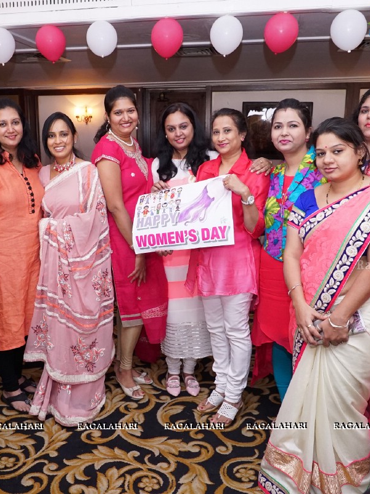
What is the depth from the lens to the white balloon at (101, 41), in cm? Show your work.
Opposite edges: (101, 20), (101, 57)
True size across the view ≈ 26.6 cm
Apparent size = 57 − 20 = 37 px
Focal length ≈ 460 px
Depth = focal length × true size ÷ apparent size = 460 × 26.6 ÷ 37 = 330.7 cm
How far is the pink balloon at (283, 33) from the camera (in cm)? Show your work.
Opposite edges: (280, 12), (280, 53)
True size across the view ≈ 27.7 cm
Apparent size = 53 − 12 = 41 px
Depth = focal length × true size ÷ apparent size = 460 × 27.7 ÷ 41 = 310.8 cm
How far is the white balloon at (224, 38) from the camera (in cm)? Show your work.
Opposite edges: (225, 15), (225, 56)
True size across the view ≈ 28.9 cm
Apparent size = 56 − 15 = 41 px
Depth = focal length × true size ÷ apparent size = 460 × 28.9 ÷ 41 = 324.2 cm
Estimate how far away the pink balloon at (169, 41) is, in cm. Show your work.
Opposite edges: (167, 17), (167, 59)
True size across the view ≈ 29.6 cm
Apparent size = 59 − 17 = 42 px
Depth = focal length × true size ÷ apparent size = 460 × 29.6 ÷ 42 = 324.2 cm
